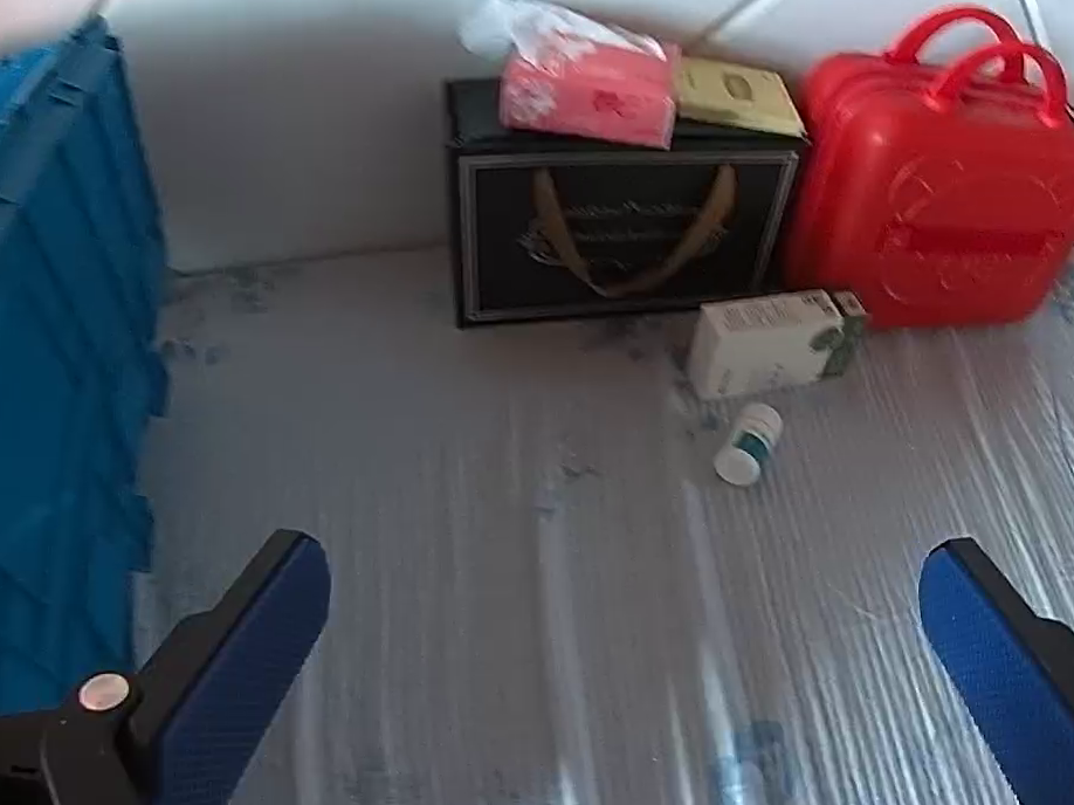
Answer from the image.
Horizontally in the photo, is the path from the red toy suitcase @ (948, 198) to the small white box @ (766, 341) to the right or to the left?
A: right
B: left
-> B
With respect to the picture, does the small white box @ (766, 341) head down or up to reach the red toy suitcase @ (948, 198)?
A: up
B: down
-> A
